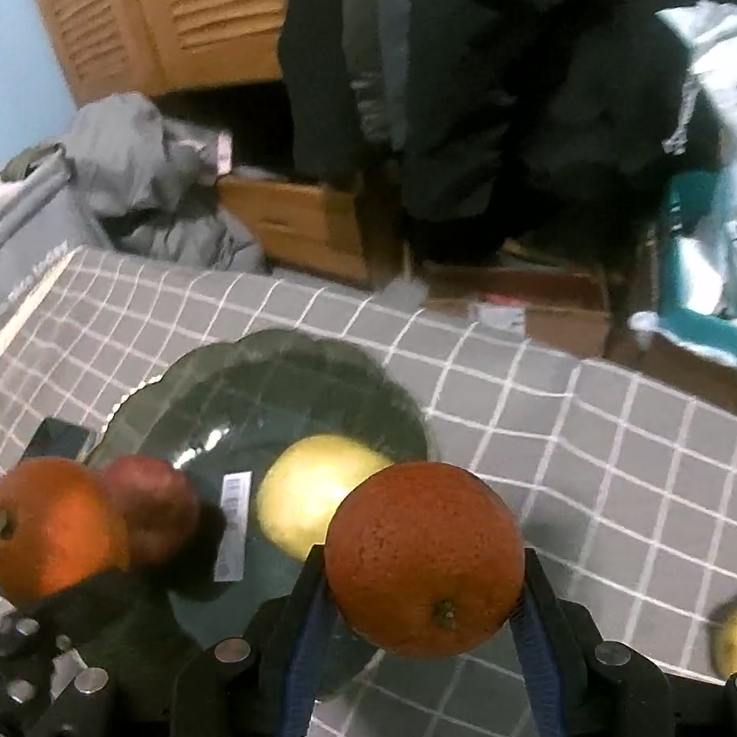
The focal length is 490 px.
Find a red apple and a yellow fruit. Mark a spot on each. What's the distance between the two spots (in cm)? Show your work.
Red apple: pixel (151, 494), depth ≈ 24.0 cm
Yellow fruit: pixel (317, 472), depth ≈ 22.5 cm
Offset in the image plane ≈ 10.2 cm
Depth offset = 24.0 - 22.5 = 1.5 cm
Distance = √(offset in the image plane² + depth offset²) = √(10.2² + 1.5²) = 10.3 cm
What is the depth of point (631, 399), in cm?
28.1
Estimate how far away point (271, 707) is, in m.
0.063
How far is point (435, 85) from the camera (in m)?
0.361
